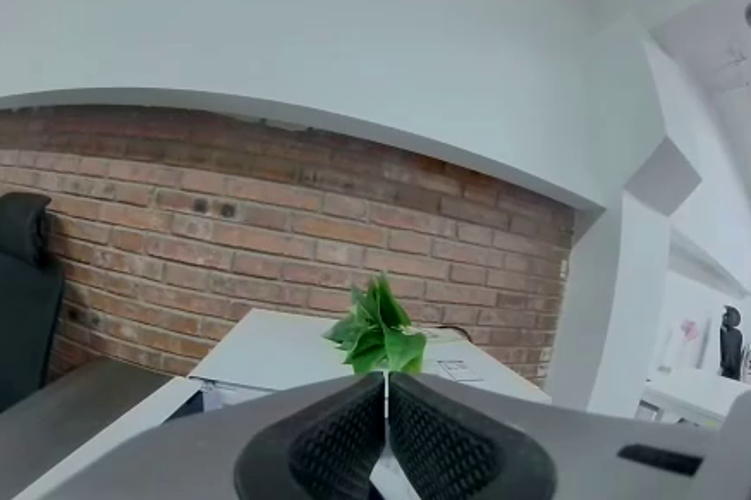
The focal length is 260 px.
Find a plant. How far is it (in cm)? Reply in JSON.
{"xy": [373, 335], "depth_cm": 32.8}
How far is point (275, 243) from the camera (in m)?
0.57
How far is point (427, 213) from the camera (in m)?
0.66
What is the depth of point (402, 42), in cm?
50.2
